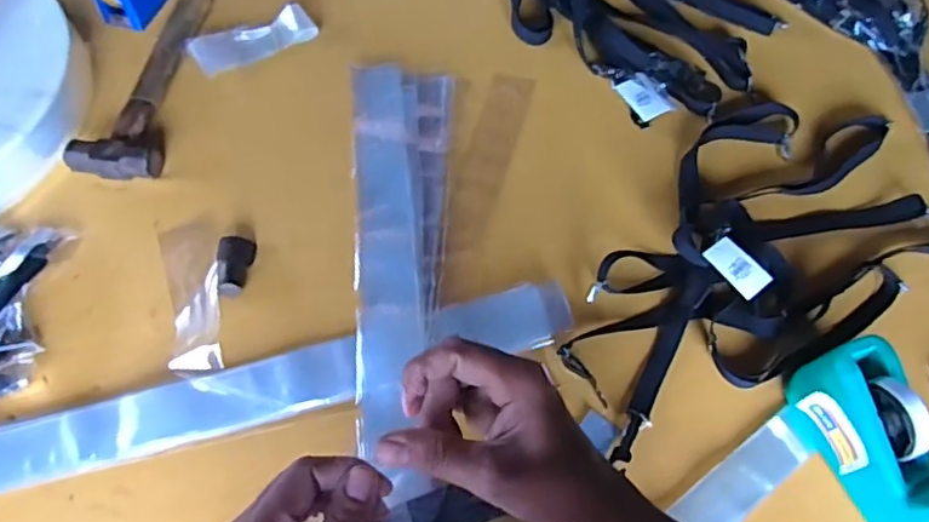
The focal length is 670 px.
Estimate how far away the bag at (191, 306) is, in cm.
77.0
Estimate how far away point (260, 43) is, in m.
0.95
